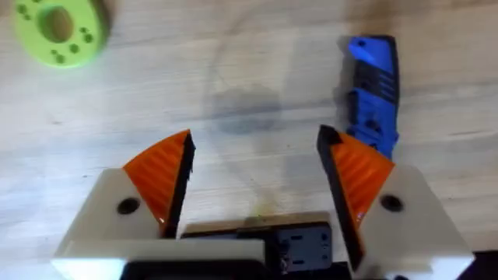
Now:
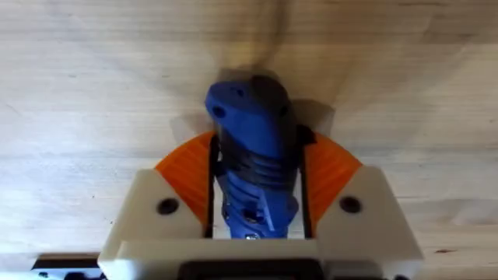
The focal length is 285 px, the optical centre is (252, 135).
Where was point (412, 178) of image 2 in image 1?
[472, 113]
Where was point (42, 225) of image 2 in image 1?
[208, 192]
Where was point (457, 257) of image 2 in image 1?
out of view
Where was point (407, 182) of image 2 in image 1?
[470, 117]
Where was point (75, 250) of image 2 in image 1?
[225, 219]
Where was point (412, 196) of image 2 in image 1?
[479, 131]
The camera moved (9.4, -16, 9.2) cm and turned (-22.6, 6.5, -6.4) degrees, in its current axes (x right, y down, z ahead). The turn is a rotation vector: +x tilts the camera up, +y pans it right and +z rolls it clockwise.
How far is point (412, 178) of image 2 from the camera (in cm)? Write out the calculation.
In image 1: (472, 113)
Lens distortion: small
Without the rotation = (472, 113) rotated by (22.6, -6.5, 6.4) degrees = (449, 22)
Parallax in y = 22 - 178 = -156 px
Pixels from centre = 22 - 135 = -113 px
Depth = (focal length * move down - pixels from centre * move ahead) / parallax = (285 * (-16) - (-113) * 9.2) / (-156) = (-4560 - (-1039.6)) / (-156) = -3520.4 / (-156) = 22.6 cm
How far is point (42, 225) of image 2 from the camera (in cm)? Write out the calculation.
In image 1: (208, 192)
Lens distortion: small
Without the rotation = (208, 192) rotated by (22.6, -6.5, 6.4) degrees = (174, 71)
Parallax in y = 71 - 225 = -154 px
Pixels from centre = 71 - 135 = -64 px
Depth = (focal length * move down - pixels from centre * move ahead) / parallax = (285 * (-16) - (-64) * 9.2) / (-154) = (-4560 - (-588.8)) / (-154) = -3971.2 / (-154) = 25.8 cm
